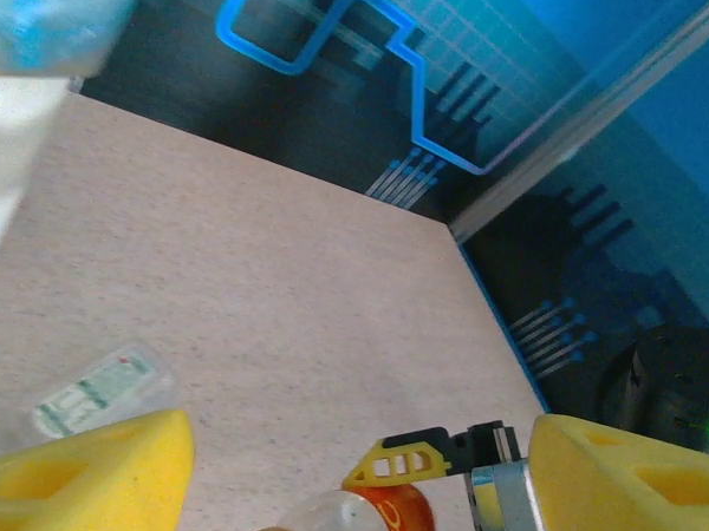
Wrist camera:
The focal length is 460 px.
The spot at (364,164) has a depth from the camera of 0.82m.
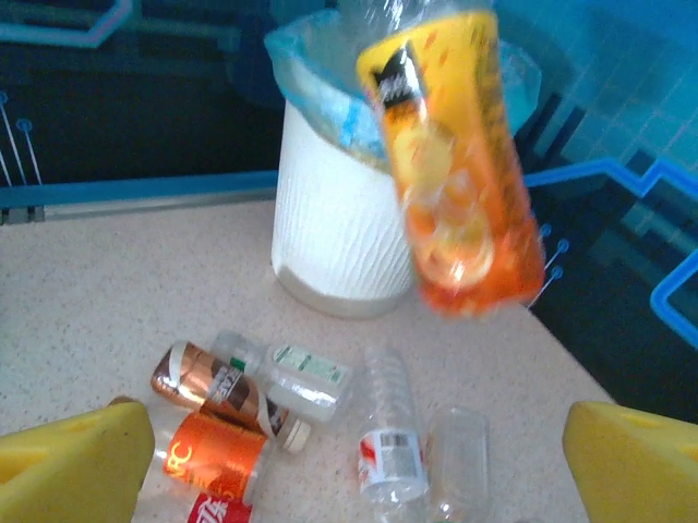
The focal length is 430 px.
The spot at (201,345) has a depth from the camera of 0.50m.
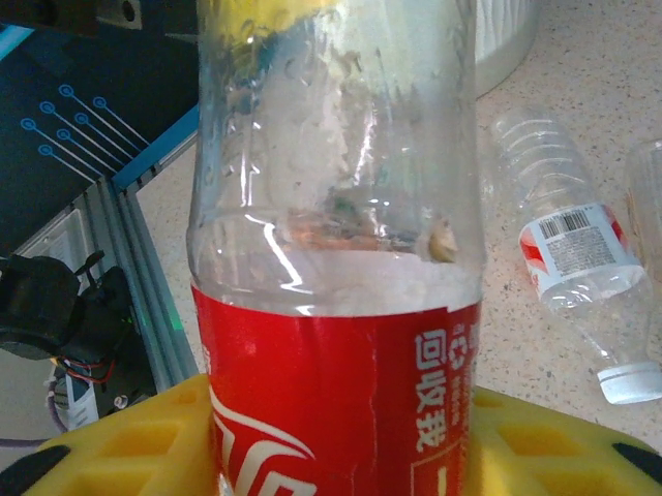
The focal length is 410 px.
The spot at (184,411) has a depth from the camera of 0.07m.
